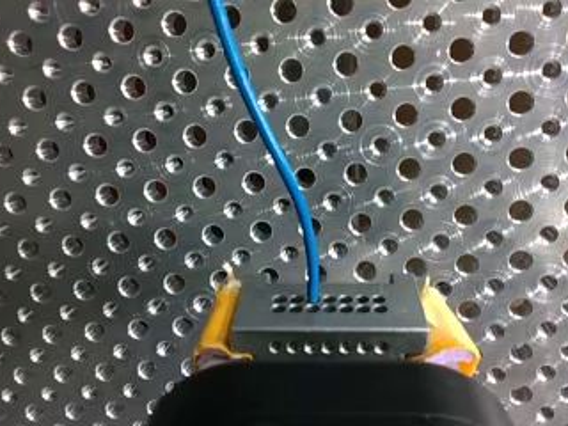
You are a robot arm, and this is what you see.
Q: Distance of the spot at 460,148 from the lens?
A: 0.194 m
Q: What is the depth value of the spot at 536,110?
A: 0.187 m
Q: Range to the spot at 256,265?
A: 0.220 m
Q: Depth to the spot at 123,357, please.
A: 0.243 m
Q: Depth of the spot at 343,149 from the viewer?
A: 0.201 m
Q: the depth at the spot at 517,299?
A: 0.211 m
